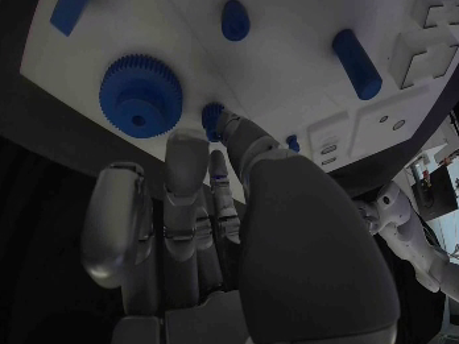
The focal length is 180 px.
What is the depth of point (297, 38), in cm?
9.2
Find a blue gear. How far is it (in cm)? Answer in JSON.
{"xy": [139, 94], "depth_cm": 9.2}
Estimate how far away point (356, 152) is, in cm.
26.6
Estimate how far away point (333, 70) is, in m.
0.115
